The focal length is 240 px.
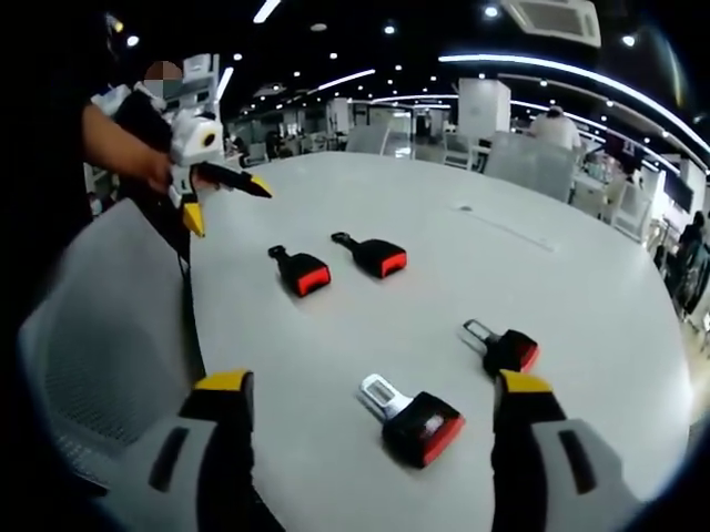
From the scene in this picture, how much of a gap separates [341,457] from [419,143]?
6.246 m

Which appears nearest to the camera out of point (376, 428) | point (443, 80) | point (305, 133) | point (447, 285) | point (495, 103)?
point (376, 428)

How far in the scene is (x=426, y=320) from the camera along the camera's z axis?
0.249 metres

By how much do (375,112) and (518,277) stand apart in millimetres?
6661

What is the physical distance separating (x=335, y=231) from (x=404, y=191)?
332 millimetres

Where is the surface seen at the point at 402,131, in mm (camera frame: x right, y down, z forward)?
(1018, -3674, 5293)

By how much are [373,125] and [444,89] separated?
5132 millimetres

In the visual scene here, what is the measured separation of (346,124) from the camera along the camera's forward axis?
560.1cm

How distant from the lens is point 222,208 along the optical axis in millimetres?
641

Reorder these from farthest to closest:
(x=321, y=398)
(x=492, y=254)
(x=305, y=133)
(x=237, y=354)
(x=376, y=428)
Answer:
(x=305, y=133), (x=492, y=254), (x=237, y=354), (x=321, y=398), (x=376, y=428)

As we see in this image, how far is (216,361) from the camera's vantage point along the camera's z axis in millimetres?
202

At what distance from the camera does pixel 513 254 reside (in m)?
0.364

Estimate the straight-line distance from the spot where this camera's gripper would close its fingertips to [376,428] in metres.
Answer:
0.069

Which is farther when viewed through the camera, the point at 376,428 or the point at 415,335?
the point at 415,335

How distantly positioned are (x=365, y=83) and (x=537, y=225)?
7116 millimetres

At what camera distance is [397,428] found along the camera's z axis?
5.28 inches

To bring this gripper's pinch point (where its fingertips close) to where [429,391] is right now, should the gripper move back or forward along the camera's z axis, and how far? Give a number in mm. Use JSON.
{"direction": "forward", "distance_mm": 54}

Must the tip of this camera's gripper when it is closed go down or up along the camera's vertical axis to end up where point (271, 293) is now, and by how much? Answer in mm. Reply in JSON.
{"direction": "up", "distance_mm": 33}

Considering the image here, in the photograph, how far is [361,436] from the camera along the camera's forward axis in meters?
0.150

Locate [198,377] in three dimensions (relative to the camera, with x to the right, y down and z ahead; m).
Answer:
(-0.187, 0.120, 0.197)

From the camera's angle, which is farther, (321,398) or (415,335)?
(415,335)

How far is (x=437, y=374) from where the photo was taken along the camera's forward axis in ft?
0.635

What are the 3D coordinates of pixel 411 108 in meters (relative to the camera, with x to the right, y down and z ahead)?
(1.301, -4.461, 5.164)

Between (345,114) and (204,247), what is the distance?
6612 millimetres

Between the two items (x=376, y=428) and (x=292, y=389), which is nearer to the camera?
(x=376, y=428)

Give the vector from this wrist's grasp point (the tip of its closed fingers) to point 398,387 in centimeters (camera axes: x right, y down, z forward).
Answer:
(2.7, 3.9, 6.0)

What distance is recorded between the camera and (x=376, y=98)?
5.560m
